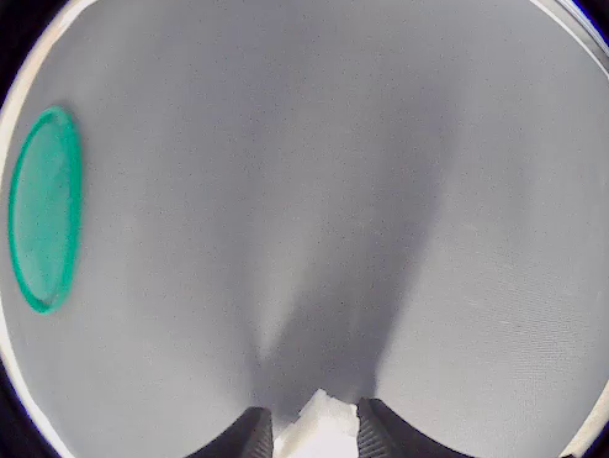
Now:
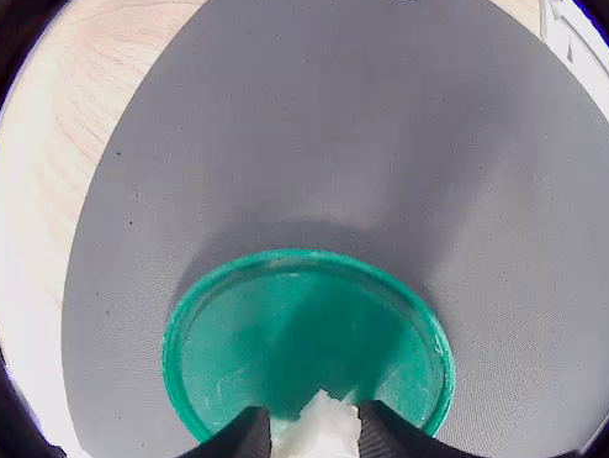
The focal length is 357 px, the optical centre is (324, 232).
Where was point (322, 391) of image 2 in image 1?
moved
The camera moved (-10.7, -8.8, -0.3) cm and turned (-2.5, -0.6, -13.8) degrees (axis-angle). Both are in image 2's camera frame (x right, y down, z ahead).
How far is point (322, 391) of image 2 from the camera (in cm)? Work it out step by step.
Match in image 1: it moved, so can't triangulate
Estimated depth ≈ 8.9 cm
